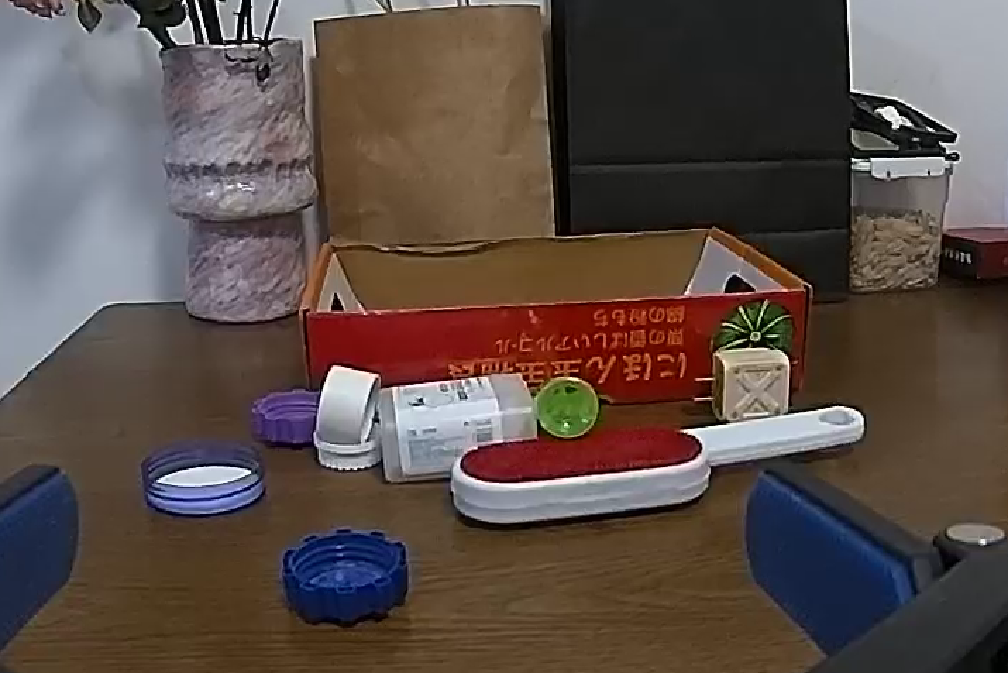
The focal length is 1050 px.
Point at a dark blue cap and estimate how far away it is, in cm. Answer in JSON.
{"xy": [346, 574], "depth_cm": 43.8}
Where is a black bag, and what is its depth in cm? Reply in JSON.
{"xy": [698, 58], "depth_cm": 88.1}
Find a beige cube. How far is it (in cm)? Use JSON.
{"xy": [745, 377], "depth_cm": 62.0}
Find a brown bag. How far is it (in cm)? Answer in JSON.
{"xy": [432, 103], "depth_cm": 93.6}
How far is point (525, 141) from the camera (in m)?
0.932
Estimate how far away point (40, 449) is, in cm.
62.9
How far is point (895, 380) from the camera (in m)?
0.678
